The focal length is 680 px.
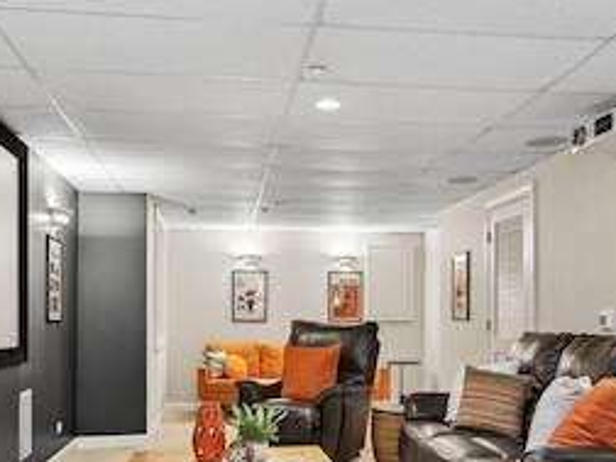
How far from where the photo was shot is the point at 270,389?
610 centimetres

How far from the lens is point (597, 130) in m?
3.92

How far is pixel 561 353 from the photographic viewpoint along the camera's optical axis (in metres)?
4.08

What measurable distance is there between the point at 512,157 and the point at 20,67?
10.9 feet

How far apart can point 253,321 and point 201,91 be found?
5.65 meters

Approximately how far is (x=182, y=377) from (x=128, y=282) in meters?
3.00

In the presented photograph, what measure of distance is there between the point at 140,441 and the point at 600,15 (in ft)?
16.2

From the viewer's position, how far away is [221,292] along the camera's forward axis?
893 centimetres

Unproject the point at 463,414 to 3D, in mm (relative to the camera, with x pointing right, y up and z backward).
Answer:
(963, -1154, -4133)

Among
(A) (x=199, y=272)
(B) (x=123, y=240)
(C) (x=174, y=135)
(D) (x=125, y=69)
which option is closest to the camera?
(D) (x=125, y=69)

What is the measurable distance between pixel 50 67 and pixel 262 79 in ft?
3.24

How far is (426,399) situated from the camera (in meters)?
4.70

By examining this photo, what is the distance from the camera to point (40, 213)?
4.88 metres

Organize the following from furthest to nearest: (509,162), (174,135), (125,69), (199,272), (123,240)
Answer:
(199,272), (123,240), (509,162), (174,135), (125,69)

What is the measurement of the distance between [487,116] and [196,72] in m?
1.72

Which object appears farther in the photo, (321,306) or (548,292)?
(321,306)

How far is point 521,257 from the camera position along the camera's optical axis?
5466 mm

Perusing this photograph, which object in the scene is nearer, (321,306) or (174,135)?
(174,135)

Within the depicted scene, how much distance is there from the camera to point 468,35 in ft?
9.70

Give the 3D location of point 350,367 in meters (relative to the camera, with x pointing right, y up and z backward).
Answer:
(0.36, -1.18, -5.67)

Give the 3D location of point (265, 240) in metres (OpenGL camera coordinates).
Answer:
(-0.57, -0.18, -9.07)

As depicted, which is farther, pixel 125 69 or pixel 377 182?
pixel 377 182

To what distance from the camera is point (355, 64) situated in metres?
3.27
